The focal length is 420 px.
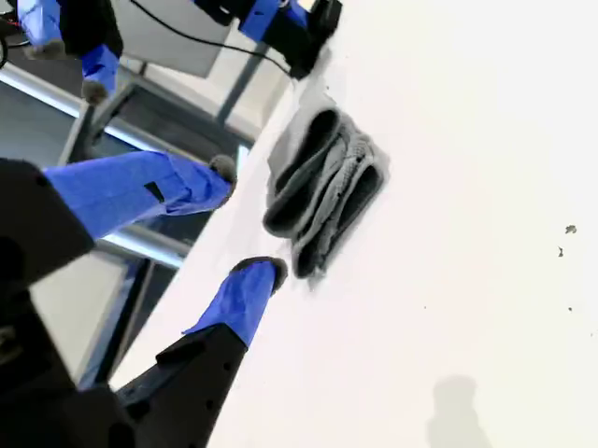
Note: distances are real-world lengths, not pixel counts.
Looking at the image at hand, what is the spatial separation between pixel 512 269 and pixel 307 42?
607mm

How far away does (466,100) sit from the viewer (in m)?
0.253

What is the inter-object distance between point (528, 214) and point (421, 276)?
0.058 m

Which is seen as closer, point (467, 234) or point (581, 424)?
point (581, 424)

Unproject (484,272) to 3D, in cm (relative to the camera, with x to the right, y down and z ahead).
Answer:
(7.9, 2.1, 18.3)

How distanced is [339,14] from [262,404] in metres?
0.611

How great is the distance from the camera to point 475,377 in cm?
16.4

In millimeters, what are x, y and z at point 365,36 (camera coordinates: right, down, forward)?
(75, -220, 499)

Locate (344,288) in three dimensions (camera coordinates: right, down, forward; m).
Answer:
(0.027, 0.042, 0.270)

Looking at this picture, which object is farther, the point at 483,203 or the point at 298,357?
the point at 298,357

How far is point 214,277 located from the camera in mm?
615

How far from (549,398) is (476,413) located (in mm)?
29

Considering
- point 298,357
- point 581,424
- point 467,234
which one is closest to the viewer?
point 581,424

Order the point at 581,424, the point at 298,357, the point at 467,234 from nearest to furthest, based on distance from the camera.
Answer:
1. the point at 581,424
2. the point at 467,234
3. the point at 298,357

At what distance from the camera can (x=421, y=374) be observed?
18.6 centimetres

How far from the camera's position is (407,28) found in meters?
0.391

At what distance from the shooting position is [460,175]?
22.4 cm

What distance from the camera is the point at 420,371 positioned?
0.615 feet

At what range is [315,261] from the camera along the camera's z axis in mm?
315

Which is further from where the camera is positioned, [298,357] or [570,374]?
[298,357]

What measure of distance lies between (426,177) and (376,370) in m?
0.113

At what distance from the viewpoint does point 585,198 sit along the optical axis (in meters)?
0.159

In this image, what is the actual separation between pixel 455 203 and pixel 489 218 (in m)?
0.025
